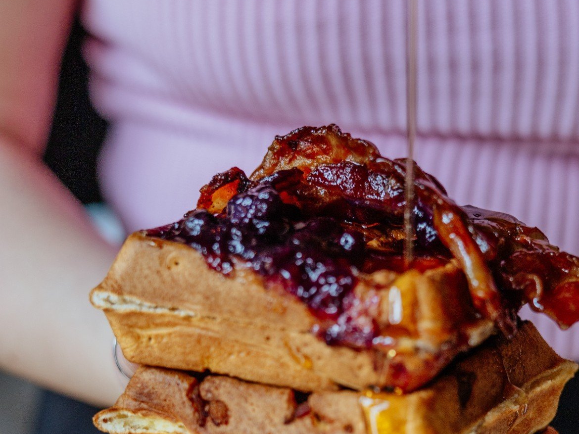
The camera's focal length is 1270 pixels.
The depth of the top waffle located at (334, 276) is 31 centimetres.
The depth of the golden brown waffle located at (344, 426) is 32 centimetres.
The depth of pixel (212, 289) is 32 centimetres.
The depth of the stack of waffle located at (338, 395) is 32 centimetres.
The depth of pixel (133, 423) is 35 centimetres.
